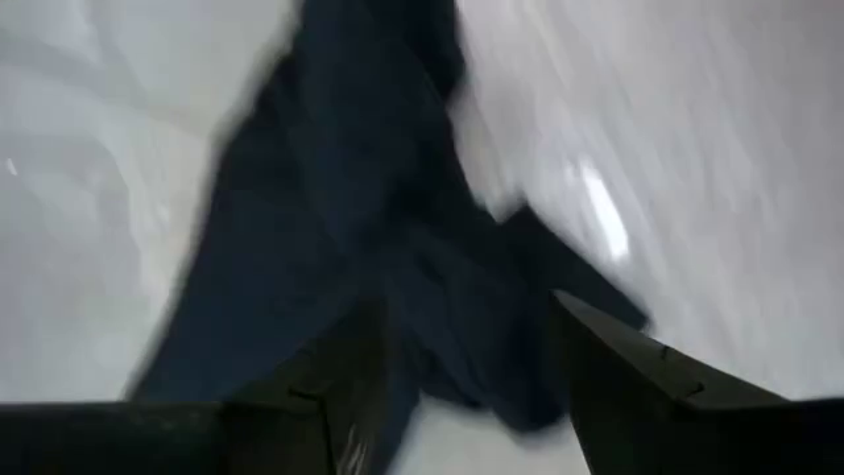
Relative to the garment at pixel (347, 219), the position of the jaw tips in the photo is lower.
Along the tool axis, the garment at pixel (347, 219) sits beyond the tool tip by 14.2 cm.
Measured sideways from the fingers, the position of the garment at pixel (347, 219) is 5.5 cm left.
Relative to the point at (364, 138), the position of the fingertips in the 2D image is lower.
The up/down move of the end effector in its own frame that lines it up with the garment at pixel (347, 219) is 2.1 cm down.
